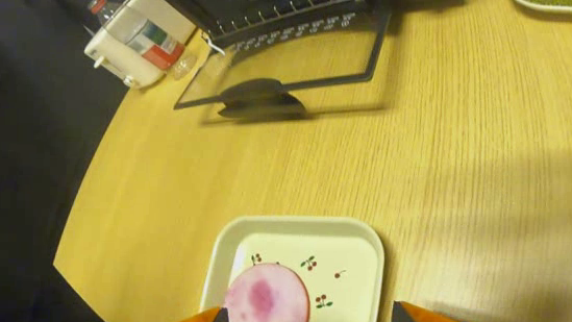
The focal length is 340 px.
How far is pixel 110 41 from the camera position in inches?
18.73

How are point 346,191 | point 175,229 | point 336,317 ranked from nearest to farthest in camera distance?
point 336,317 < point 346,191 < point 175,229

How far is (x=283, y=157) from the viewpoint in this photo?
1.007 feet

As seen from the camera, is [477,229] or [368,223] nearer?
[477,229]

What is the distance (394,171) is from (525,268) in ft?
0.40

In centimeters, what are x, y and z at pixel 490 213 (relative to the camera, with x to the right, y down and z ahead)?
(12.7, 3.6, 17.8)

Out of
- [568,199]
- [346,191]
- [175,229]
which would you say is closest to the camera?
[568,199]

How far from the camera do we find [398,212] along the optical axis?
21.4cm

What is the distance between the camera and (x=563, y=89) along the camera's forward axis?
7.43 inches

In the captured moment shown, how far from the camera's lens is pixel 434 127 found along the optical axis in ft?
0.76

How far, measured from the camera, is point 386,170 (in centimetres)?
23.7

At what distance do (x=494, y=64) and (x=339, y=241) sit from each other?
0.21 metres

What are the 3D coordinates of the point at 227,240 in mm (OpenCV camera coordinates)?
(-50, 76, 273)

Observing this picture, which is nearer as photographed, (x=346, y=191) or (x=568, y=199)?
(x=568, y=199)

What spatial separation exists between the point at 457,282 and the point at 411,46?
238mm

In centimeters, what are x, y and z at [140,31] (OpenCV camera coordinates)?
(-23.8, -23.9, 46.8)

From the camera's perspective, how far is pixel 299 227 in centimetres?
24.6

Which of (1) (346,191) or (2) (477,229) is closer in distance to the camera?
(2) (477,229)

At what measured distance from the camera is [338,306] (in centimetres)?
20.2

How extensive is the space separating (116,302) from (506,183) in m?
0.44

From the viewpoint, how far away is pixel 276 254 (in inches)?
9.93

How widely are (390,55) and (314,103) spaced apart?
91 millimetres

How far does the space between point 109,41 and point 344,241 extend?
514 mm
